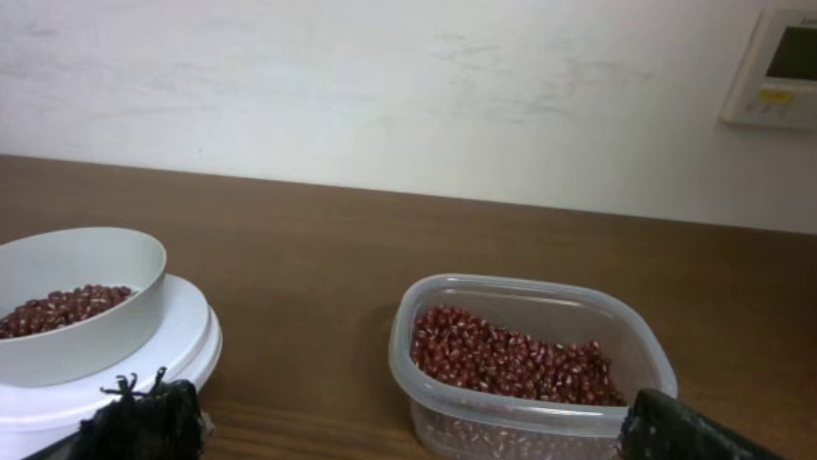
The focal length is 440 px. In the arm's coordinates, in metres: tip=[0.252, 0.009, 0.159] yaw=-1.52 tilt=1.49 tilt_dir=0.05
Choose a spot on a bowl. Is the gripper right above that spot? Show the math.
Bowl: pixel (63, 260)
Where the gripper would land: below the image
Error right in the image ≈ -0.245 m
Error up in the image ≈ 0.197 m
Image right, in the arm's axes = (cos(yaw), sin(yaw)) = (cos(-1.52), sin(-1.52)) = (0.051, -0.999)
Image up, in the arm's axes = (-sin(yaw), cos(yaw)) = (0.999, 0.051)
Move = error right × image right + error up × image up = -0.245 × (0.051, -0.999) + 0.197 × (0.999, 0.051) = (0.184, 0.255) m
New position = tip + move = (0.252, 0.009) + (0.184, 0.255) = (0.436, 0.264) m
Distance to move = √(0.184² + 0.255²) = 0.314 m
Lined up (within 0.02 m)? 0.314 ≥ 0.02, so no
